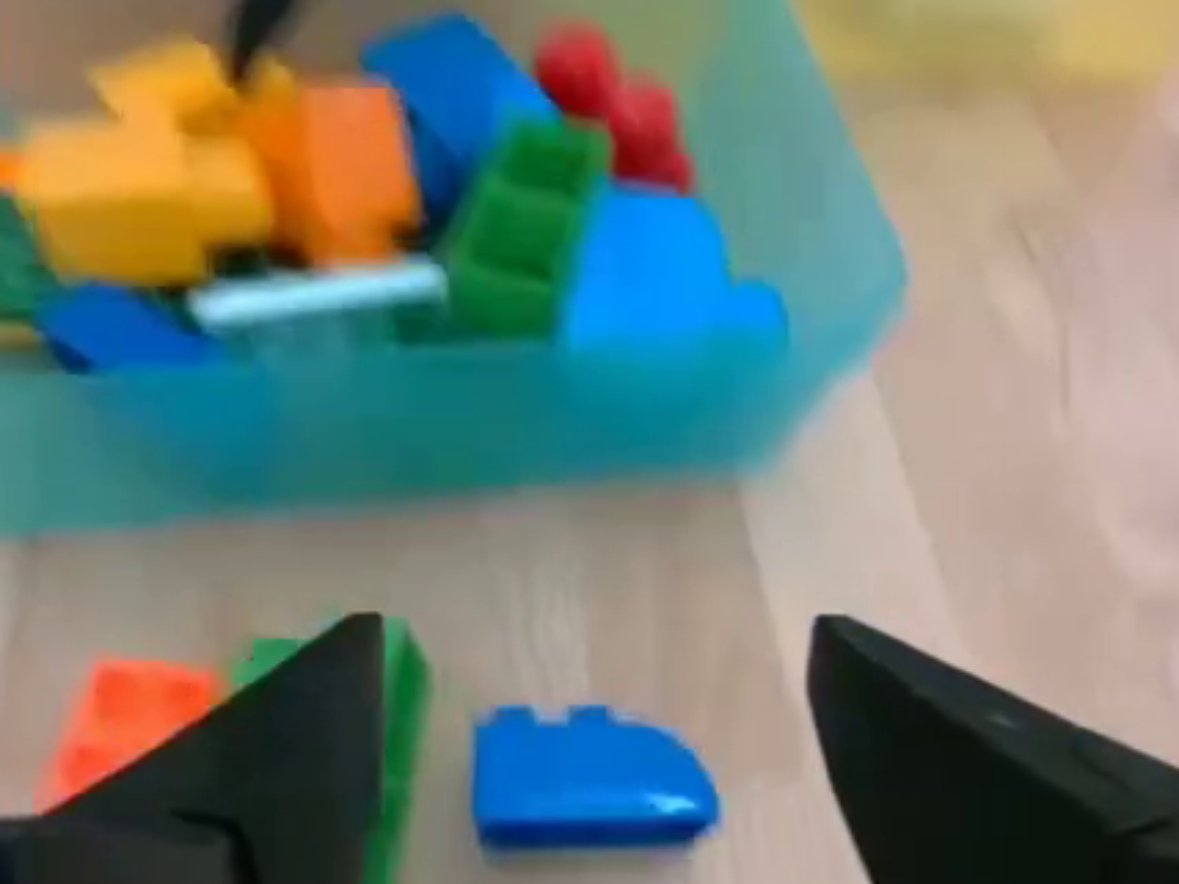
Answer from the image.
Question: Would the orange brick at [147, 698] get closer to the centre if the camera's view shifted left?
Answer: Yes

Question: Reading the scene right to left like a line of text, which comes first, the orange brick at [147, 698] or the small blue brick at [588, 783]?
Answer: The small blue brick

